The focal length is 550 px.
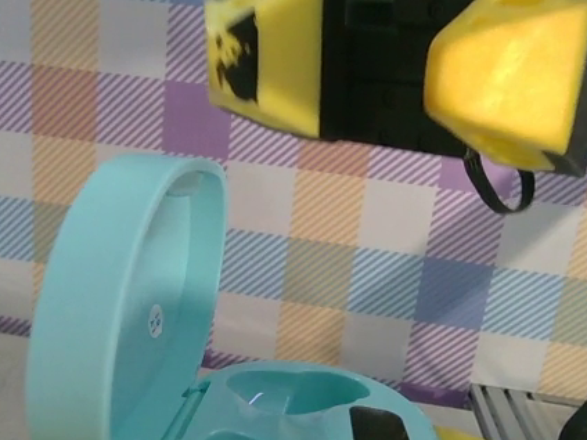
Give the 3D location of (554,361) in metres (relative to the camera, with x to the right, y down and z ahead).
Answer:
(0.340, 0.184, 0.687)

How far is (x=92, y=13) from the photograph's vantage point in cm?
68.7

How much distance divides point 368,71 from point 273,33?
5.1 centimetres

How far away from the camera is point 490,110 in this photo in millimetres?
116

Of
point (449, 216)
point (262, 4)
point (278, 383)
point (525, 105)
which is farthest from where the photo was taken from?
point (449, 216)

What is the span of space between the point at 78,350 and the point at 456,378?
0.718 m

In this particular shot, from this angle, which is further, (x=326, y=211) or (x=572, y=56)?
(x=326, y=211)

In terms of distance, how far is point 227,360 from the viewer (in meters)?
0.745

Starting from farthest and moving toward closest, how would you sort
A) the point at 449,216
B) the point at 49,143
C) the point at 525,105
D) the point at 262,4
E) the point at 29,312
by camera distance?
1. the point at 29,312
2. the point at 49,143
3. the point at 449,216
4. the point at 262,4
5. the point at 525,105

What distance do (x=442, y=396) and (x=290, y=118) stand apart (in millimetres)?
627

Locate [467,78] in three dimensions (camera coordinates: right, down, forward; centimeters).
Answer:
(3.6, -2.9, 11.3)

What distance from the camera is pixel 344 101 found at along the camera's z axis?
212 mm

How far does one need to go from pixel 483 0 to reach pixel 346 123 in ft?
0.310

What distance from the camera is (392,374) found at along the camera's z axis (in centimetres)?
71.8

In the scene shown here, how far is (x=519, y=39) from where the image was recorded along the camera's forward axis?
113mm

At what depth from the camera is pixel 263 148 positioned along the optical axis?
0.690 metres

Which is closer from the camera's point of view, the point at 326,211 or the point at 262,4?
the point at 262,4

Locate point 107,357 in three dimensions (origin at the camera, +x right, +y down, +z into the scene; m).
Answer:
(-0.021, 0.015, 0.059)

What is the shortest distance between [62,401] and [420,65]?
0.171m

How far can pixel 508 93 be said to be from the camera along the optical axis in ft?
0.379

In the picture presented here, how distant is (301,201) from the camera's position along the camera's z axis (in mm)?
695

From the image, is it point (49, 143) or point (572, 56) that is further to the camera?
point (49, 143)

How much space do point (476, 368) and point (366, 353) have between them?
14.7cm
